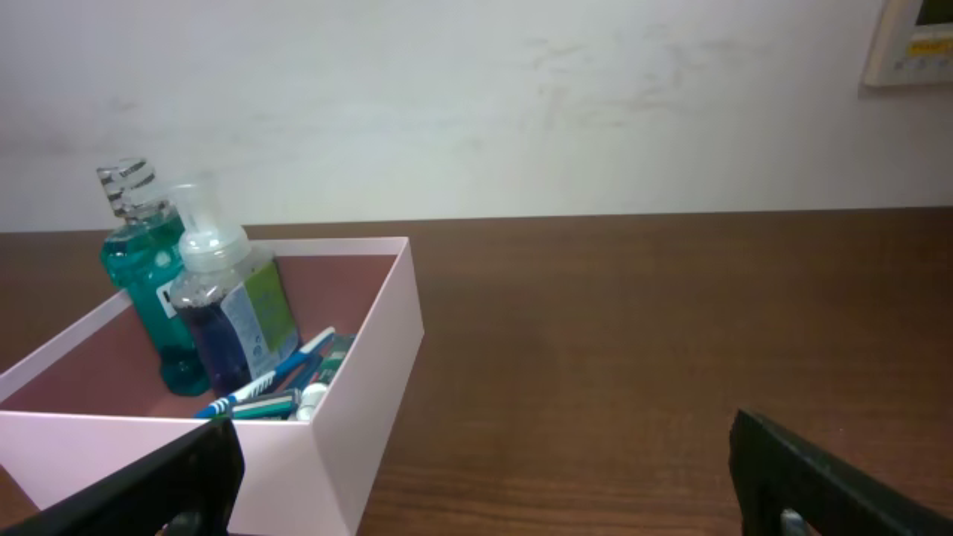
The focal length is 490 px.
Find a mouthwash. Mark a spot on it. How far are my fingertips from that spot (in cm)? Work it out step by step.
Where the fingertips would meet: at (471, 443), depth ≈ 9.5 cm
Mouthwash: at (140, 258), depth ≈ 31.8 cm
Ahead = object depth - fingertip depth = 31.8 - 9.5 = 22.3 cm
Right of the fingertips ≈ -22.0 cm
Down from the fingertips ≈ -4.0 cm
Straight-line distance = √(ahead² + right² + down²) = √(22.3² + (-22.0)² + (-4.0)²) = 31.6 cm
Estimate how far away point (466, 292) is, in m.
0.475
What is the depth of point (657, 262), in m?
0.498
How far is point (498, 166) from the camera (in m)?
0.605
